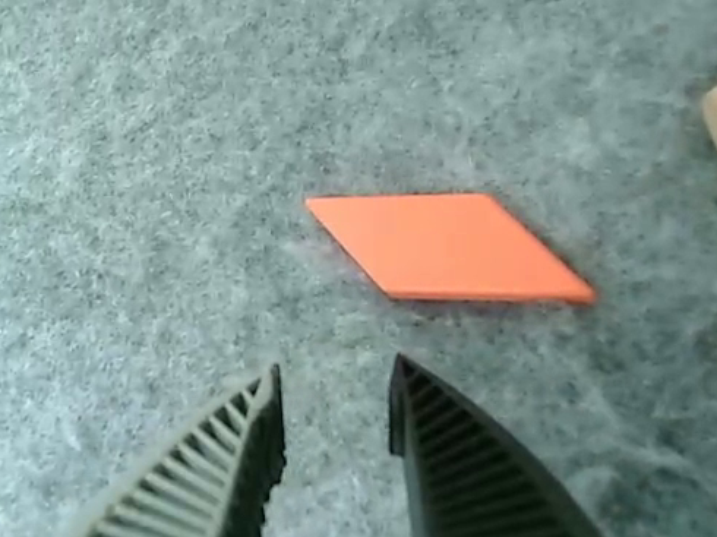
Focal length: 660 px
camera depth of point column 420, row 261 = 6.0 inches
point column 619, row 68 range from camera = 6.3 inches
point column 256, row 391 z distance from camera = 4.6 inches
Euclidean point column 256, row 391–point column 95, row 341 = 3.4 inches
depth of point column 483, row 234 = 5.9 inches
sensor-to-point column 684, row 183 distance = 5.9 inches
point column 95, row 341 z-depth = 7.2 inches
